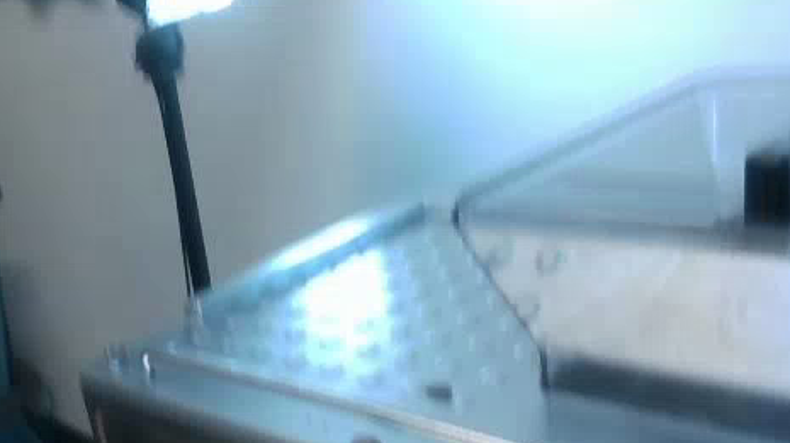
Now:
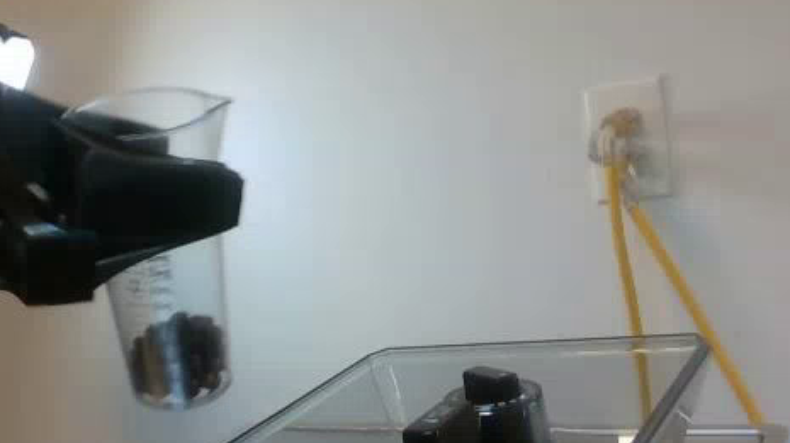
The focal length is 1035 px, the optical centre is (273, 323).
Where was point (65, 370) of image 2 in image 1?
[322, 128]
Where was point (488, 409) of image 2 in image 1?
out of view
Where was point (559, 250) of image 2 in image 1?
out of view
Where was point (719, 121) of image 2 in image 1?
out of view
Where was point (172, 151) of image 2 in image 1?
out of view
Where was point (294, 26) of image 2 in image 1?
out of view
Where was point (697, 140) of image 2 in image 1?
out of view
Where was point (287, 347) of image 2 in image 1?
[561, 112]
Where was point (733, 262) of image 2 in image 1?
out of view
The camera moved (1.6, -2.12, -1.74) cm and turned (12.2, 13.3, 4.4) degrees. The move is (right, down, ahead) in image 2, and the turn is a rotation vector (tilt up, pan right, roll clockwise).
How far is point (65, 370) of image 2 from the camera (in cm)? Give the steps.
Match in image 1: (322, 128)
Lens distortion: small
With the camera's turn undone = (322, 128) rotated by (-12.2, -13.3, -4.4) degrees = (73, 356)
Shift in y = 356 − 370 = -14 px
Pixels from centre = 356 − 323 = 33 px
Depth = (focal length × move down − pixels from centre × move ahead) / shift = (1035 × (-2.12) − 33 × (-1.74)) / (-14) = (-2194.2 − (-57.42)) / (-14) = -2136.78 / (-14) = 152.6 cm
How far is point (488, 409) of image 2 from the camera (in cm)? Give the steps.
Match in image 1: out of view, so can't triangulate
Estimated depth ≈ 34.7 cm
